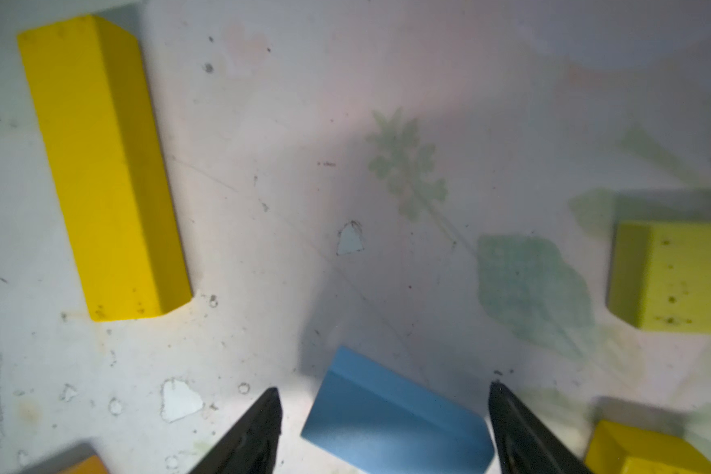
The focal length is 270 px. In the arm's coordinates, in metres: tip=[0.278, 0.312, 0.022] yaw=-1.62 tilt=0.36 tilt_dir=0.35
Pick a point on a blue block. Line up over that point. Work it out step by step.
Blue block: pixel (389, 419)
Where the gripper would land: (377, 394)
Offset right in the image ≈ 0.005 m
Offset up in the image ≈ -0.005 m
Image right, in the arm's axes = (cos(yaw), sin(yaw)) = (cos(-1.62), sin(-1.62)) = (-0.049, -0.999)
Image up, in the arm's axes = (-sin(yaw), cos(yaw)) = (0.999, -0.049)
Move = offset right * image right + offset up * image up = 0.005 * (-0.049, -0.999) + (-0.005) * (0.999, -0.049) = (-0.005, -0.005) m
Target = tip + move = (0.278, 0.312) + (-0.005, -0.005) = (0.273, 0.307) m
Length of the move = sqrt((-0.005)^2 + (-0.005)^2) = 0.007 m
Lined up before moving (within 0.02 m)? 0.007 < 0.02, so yes
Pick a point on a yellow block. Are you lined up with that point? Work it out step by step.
Yellow block: pixel (99, 165)
Where the gripper would land: (377, 394)
Offset right in the image ≈ -0.091 m
Offset up in the image ≈ 0.072 m
Image right, in the arm's axes = (cos(yaw), sin(yaw)) = (cos(-1.62), sin(-1.62)) = (-0.049, -0.999)
Image up, in the arm's axes = (-sin(yaw), cos(yaw)) = (0.999, -0.049)
Move = offset right * image right + offset up * image up = -0.091 * (-0.049, -0.999) + 0.072 * (0.999, -0.049) = (0.076, 0.087) m
Target = tip + move = (0.278, 0.312) + (0.076, 0.087) = (0.354, 0.399) m
Length of the move = sqrt(0.076^2 + 0.087^2) = 0.116 m
Lined up (within 0.02 m)? 0.116 >= 0.02, so no
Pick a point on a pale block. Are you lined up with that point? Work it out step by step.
Pale block: pixel (694, 279)
Where the gripper would land: (377, 394)
Offset right in the image ≈ 0.089 m
Offset up in the image ≈ 0.043 m
Image right, in the arm's axes = (cos(yaw), sin(yaw)) = (cos(-1.62), sin(-1.62)) = (-0.049, -0.999)
Image up, in the arm's axes = (-sin(yaw), cos(yaw)) = (0.999, -0.049)
Move = offset right * image right + offset up * image up = 0.089 * (-0.049, -0.999) + 0.043 * (0.999, -0.049) = (0.039, -0.091) m
Target = tip + move = (0.278, 0.312) + (0.039, -0.091) = (0.317, 0.221) m
Length of the move = sqrt(0.039^2 + (-0.091)^2) = 0.099 m
Lined up (within 0.02 m)? 0.099 >= 0.02, so no
